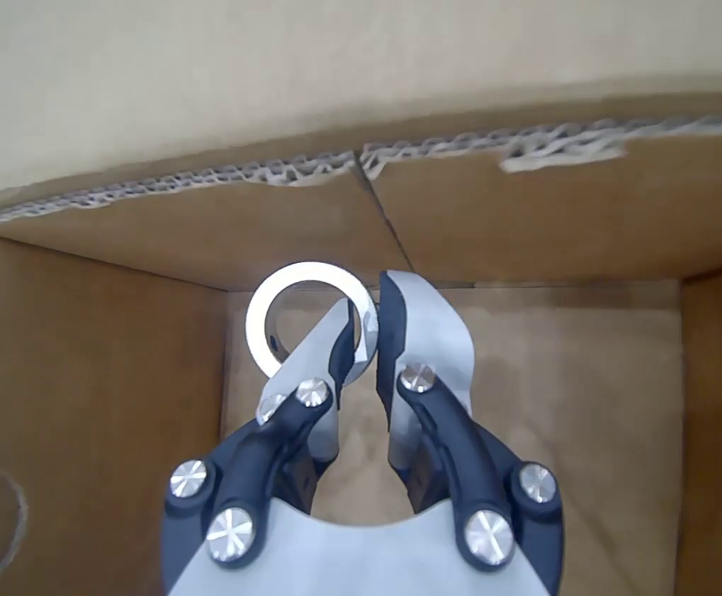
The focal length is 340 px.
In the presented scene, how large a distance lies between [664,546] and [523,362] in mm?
129

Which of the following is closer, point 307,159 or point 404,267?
point 307,159

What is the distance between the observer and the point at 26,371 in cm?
13.2

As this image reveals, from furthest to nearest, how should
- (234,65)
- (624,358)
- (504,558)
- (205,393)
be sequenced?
(205,393) > (624,358) > (234,65) > (504,558)

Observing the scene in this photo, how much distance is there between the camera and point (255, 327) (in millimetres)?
124

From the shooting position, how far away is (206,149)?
7.7cm

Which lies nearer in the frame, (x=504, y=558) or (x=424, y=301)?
(x=504, y=558)

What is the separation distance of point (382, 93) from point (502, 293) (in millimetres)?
162

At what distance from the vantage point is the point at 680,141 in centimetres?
5.8

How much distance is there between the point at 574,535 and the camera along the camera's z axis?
17.6 cm

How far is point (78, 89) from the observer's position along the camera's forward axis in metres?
0.085

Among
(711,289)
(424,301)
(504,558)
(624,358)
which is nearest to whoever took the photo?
(504,558)

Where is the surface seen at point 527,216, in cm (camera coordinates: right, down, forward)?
(4.9, -2.5, 9.8)

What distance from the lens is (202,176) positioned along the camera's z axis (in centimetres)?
8.5

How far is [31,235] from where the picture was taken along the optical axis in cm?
12.3

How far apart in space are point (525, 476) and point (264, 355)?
0.300ft

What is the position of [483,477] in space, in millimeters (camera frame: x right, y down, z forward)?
(24, 36, 65)

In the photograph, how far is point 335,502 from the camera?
214mm

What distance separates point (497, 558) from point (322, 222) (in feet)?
0.314

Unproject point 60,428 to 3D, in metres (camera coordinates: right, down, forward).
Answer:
(-0.132, 0.057, 0.143)

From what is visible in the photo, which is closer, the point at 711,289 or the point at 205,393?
the point at 711,289

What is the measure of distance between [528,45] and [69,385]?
202 mm

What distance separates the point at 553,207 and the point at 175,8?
0.346 ft
